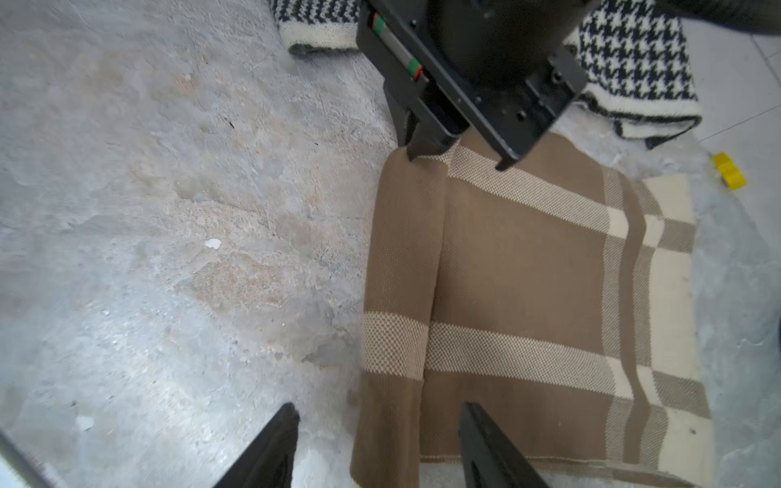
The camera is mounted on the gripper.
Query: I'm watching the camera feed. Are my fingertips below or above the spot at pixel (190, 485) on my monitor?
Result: Above
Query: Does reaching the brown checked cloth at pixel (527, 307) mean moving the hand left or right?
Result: right
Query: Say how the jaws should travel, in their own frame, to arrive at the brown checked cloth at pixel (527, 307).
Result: Right: 13.1 centimeters / down: 6.1 centimeters / forward: 13.9 centimeters
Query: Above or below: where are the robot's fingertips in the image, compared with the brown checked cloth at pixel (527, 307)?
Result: Below
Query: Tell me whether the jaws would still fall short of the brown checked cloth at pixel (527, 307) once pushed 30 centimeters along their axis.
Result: Nope
